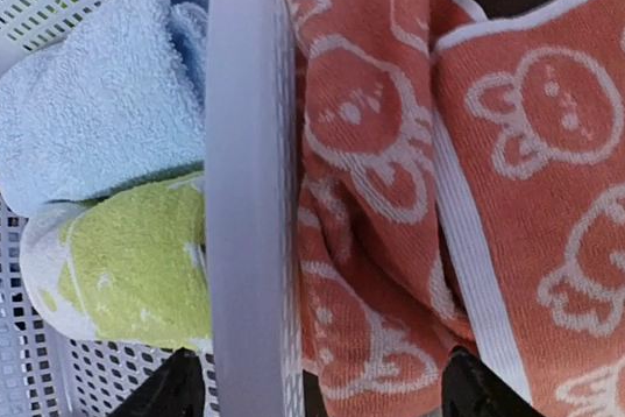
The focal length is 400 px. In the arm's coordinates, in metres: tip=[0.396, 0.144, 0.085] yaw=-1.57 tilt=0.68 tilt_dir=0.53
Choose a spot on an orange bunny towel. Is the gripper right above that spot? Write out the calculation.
Orange bunny towel: pixel (558, 124)
Spot straight below the gripper: (320, 371)
Gap right in the picture: about 0.073 m
Gap up in the picture: about 0.070 m
Picture right, in the arm's axes = (cos(yaw), sin(yaw)) = (cos(-1.57), sin(-1.57)) = (0.001, -1.000)
Picture up, in the arm's axes = (-sin(yaw), cos(yaw)) = (1.000, 0.001)
Move = gap right * picture right + gap up * picture up = 0.073 * (0.001, -1.000) + 0.070 * (1.000, 0.001) = (0.070, -0.073) m
New position = tip + move = (0.396, 0.144) + (0.070, -0.073) = (0.466, 0.071) m
Distance to move = sqrt(0.070^2 + (-0.073)^2) = 0.101 m
Lined up (within 0.02 m)? 0.101 >= 0.02, so no
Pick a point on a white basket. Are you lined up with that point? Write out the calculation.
White basket: pixel (12, 380)
Spot straight below the gripper: (320, 371)
Gap right in the picture: about -0.237 m
Gap up in the picture: about -0.077 m
Picture right, in the arm's axes = (cos(yaw), sin(yaw)) = (cos(-1.57), sin(-1.57)) = (0.001, -1.000)
Picture up, in the arm's axes = (-sin(yaw), cos(yaw)) = (1.000, 0.001)
Move = gap right * picture right + gap up * picture up = -0.237 * (0.001, -1.000) + (-0.077) * (1.000, 0.001) = (-0.077, 0.237) m
New position = tip + move = (0.396, 0.144) + (-0.077, 0.237) = (0.319, 0.381) m
Distance to move = sqrt((-0.077)^2 + 0.237^2) = 0.249 m
Lined up (within 0.02 m)? 0.249 >= 0.02, so no
